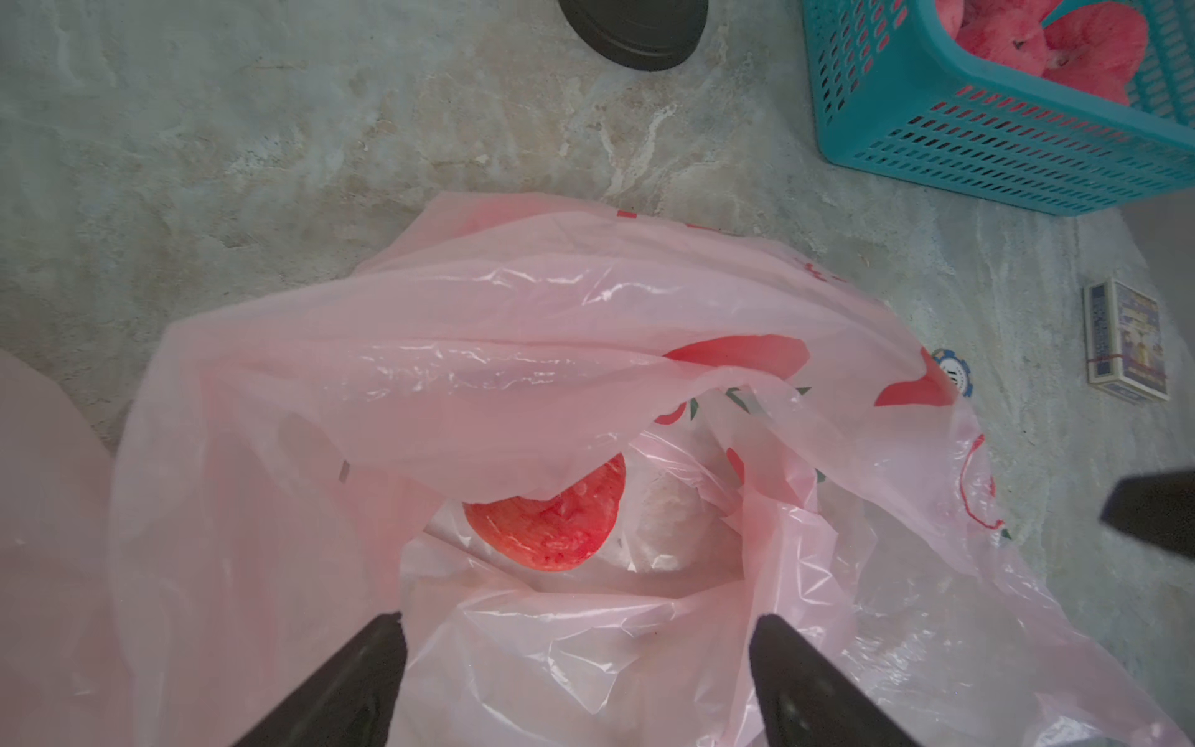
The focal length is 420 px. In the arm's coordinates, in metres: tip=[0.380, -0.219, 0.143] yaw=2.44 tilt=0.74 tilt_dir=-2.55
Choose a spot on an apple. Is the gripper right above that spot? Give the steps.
Apple: pixel (549, 524)
Going straight down, the gripper lands at: (536, 568)
Gap right in the picture ≈ 0.003 m
Gap up in the picture ≈ 0.016 m
Picture right, in the arm's axes = (cos(yaw), sin(yaw)) = (cos(2.44), sin(2.44)) = (-0.764, 0.645)
Picture up, in the arm's axes = (-sin(yaw), cos(yaw)) = (-0.645, -0.764)
Move = gap right × picture right + gap up × picture up = 0.003 × (-0.764, 0.645) + 0.016 × (-0.645, -0.764) = (-0.013, -0.010) m
Target = tip + move = (0.380, -0.219) + (-0.013, -0.010) = (0.367, -0.229) m
Distance to move = √((-0.013)² + (-0.010)²) = 0.016 m
Lined up (within 0.02 m)? 0.016 < 0.02, so yes
